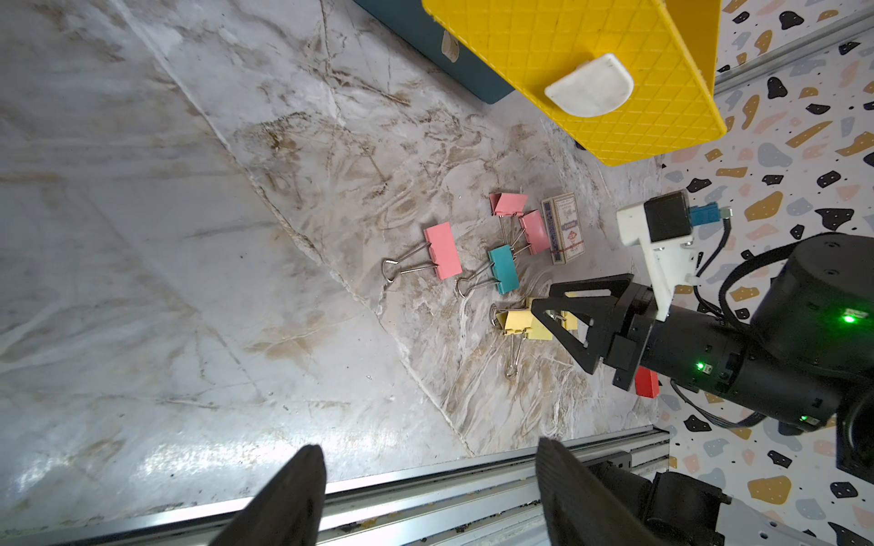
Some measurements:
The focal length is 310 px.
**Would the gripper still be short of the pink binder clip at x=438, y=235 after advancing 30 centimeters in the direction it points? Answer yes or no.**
no

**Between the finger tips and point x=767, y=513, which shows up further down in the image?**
point x=767, y=513

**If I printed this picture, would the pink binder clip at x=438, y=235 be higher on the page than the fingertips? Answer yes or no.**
yes

